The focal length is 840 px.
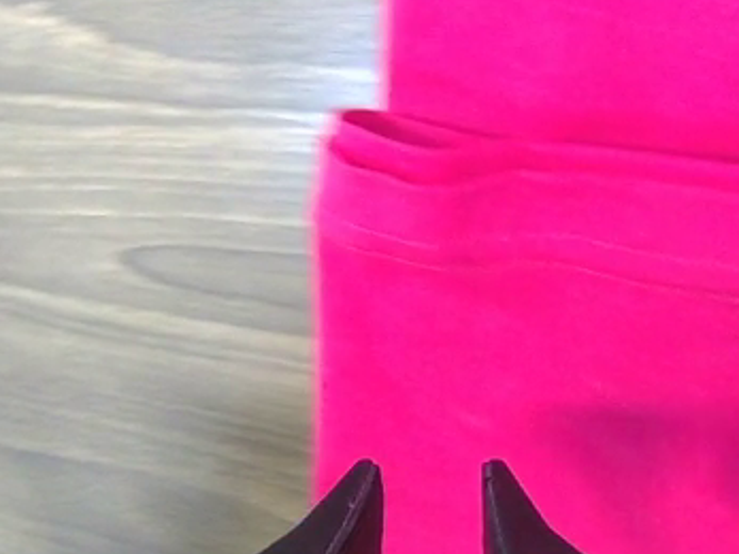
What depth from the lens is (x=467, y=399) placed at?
182 millimetres

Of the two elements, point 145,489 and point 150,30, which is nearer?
point 150,30

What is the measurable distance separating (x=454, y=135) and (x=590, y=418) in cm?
6.4

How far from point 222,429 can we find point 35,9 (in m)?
0.13

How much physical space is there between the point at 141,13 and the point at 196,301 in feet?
0.25

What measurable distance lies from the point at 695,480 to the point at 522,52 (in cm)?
9.3

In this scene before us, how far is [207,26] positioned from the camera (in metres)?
0.22

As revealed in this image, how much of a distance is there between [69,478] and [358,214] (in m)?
0.16

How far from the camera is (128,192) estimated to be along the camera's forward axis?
245 millimetres

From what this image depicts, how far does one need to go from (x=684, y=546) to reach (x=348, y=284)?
0.09m

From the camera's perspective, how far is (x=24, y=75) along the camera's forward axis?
0.843 feet

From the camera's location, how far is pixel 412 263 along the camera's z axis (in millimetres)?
178

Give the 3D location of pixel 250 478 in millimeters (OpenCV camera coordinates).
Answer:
(-34, 58, 241)

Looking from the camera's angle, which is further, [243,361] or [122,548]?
[122,548]

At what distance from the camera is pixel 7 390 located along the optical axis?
28.7 cm

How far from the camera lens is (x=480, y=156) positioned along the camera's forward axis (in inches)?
6.36

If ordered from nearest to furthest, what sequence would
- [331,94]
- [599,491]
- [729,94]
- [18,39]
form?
1. [729,94]
2. [599,491]
3. [331,94]
4. [18,39]

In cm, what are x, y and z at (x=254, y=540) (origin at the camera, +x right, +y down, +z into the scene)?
(-3.4, 7.7, 24.4)

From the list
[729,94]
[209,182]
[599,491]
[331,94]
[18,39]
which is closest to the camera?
[729,94]

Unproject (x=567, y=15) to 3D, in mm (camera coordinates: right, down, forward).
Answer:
(39, -50, 164)

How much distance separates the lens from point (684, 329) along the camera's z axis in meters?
0.15

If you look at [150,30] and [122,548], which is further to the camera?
[122,548]

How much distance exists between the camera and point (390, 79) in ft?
0.61
